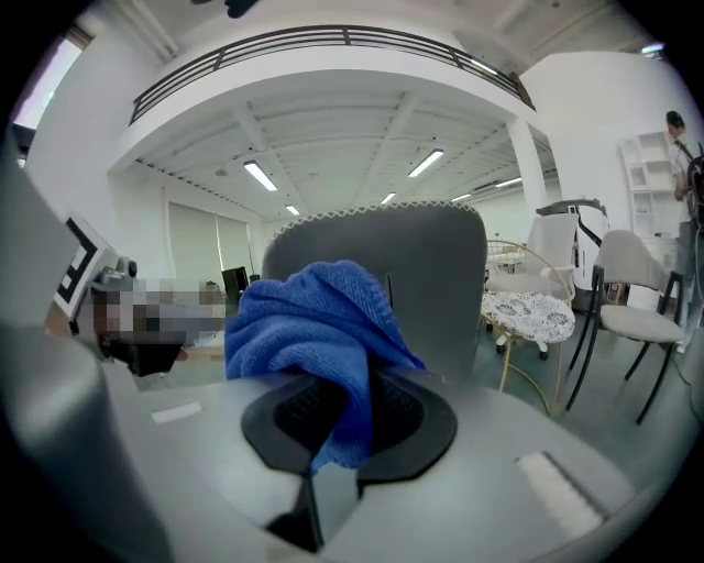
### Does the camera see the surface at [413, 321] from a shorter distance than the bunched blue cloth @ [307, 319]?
No

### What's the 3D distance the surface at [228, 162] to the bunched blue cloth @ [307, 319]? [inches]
~138.5 inches

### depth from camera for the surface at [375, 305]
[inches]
About 3.4 inches.

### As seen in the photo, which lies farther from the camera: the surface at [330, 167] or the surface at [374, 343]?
That would be the surface at [330, 167].

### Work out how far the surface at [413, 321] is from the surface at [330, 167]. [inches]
~150.8 inches

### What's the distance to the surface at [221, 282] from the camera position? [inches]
That's 144.3 inches.

